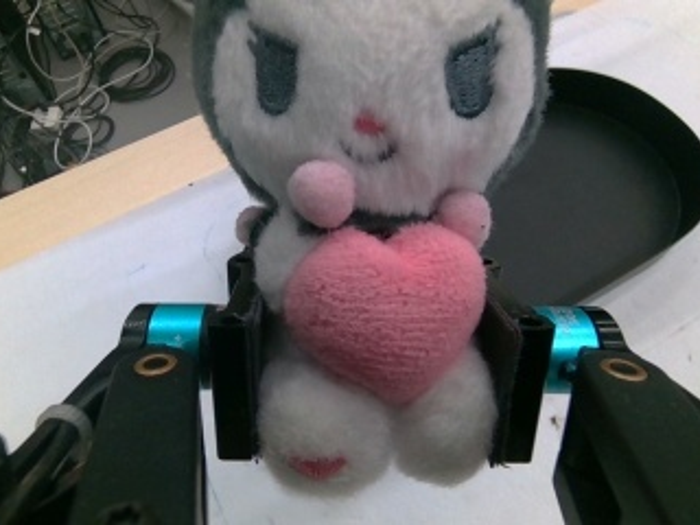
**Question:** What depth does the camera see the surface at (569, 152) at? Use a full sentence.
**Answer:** In this image, the depth of the surface at (569, 152) is roughly 34.1 cm.

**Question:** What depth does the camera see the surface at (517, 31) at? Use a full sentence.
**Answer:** In this image, the depth of the surface at (517, 31) is roughly 5.5 cm.

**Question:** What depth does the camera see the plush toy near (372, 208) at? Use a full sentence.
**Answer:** In this image, the depth of the plush toy near (372, 208) is roughly 6.1 cm.

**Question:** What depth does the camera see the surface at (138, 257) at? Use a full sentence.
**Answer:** In this image, the depth of the surface at (138, 257) is roughly 30.0 cm.

